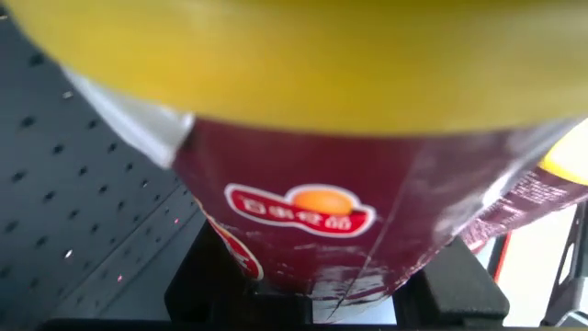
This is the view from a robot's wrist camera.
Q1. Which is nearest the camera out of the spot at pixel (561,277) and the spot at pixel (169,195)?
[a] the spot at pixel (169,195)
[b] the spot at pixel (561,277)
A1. [a]

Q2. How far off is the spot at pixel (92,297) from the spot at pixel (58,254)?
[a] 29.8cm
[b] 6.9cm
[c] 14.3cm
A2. [b]

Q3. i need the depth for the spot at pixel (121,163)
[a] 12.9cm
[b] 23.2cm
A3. [b]

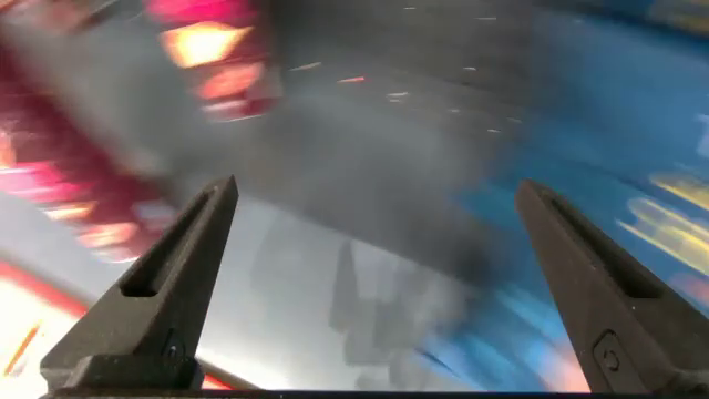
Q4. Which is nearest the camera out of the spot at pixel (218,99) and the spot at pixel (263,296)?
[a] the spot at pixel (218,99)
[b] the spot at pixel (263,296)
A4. [b]

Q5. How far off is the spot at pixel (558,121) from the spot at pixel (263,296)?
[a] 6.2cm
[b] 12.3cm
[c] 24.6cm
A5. [c]

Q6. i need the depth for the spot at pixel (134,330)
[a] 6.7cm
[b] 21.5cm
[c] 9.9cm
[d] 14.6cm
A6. [a]

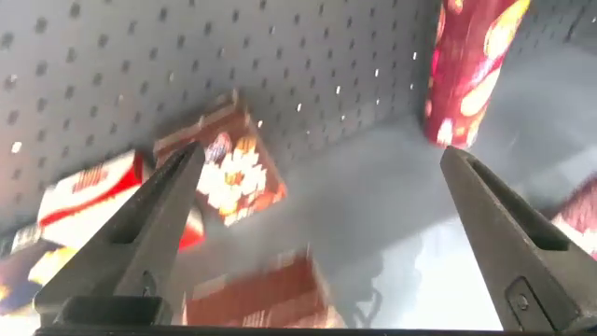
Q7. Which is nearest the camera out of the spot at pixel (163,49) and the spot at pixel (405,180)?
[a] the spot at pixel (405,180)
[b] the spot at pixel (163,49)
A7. [b]

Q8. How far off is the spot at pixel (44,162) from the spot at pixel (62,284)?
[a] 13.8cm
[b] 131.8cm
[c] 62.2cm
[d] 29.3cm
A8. [d]

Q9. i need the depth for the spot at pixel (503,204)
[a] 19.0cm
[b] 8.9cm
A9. [b]

